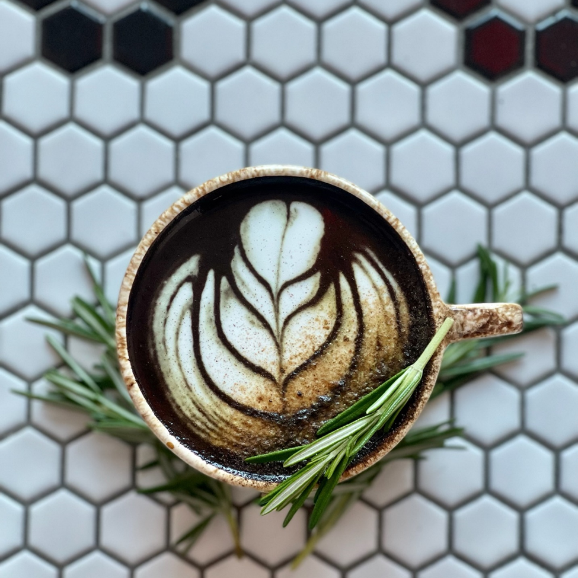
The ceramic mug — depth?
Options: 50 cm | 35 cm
35 cm
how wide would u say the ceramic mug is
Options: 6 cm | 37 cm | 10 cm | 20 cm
10 cm
